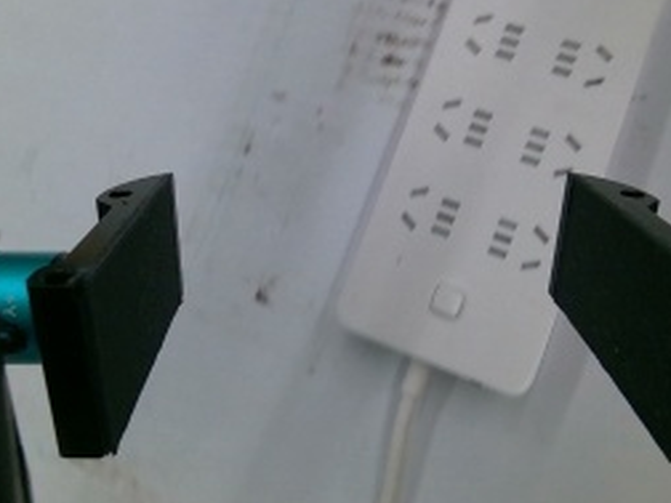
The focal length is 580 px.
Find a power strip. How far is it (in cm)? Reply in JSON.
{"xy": [531, 78], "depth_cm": 25.3}
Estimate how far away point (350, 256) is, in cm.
28.3
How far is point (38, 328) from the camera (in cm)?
7.5
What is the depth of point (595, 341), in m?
0.103
